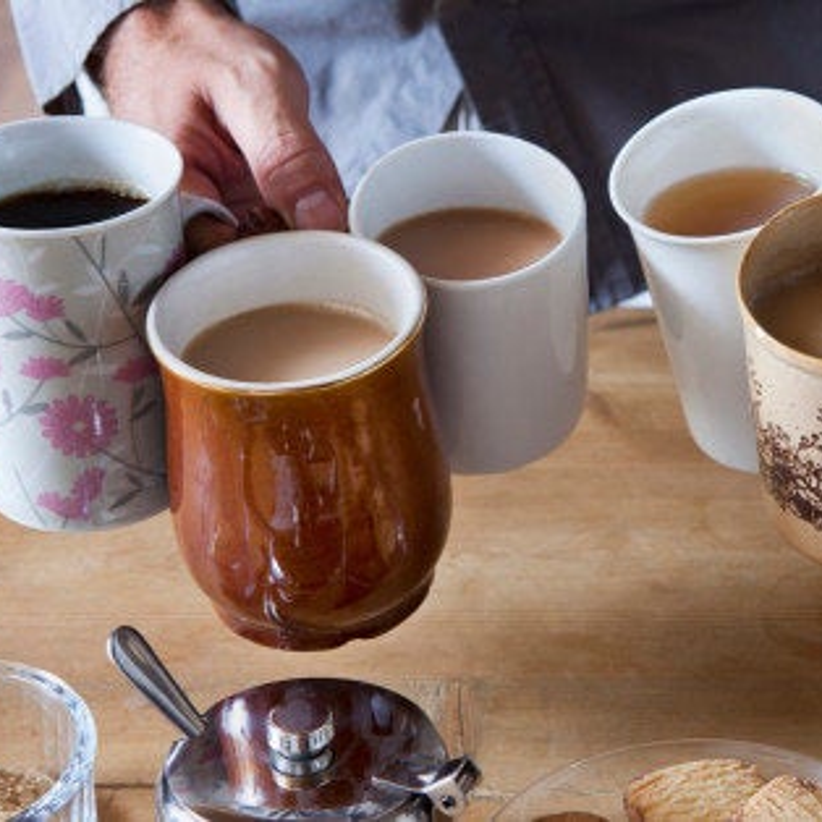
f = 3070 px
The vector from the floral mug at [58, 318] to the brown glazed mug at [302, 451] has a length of 90 mm.
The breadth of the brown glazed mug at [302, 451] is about 79 mm.
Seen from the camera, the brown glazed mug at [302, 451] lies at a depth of 895 mm.
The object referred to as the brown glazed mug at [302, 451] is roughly 123 mm long.
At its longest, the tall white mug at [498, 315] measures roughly 107 mm.
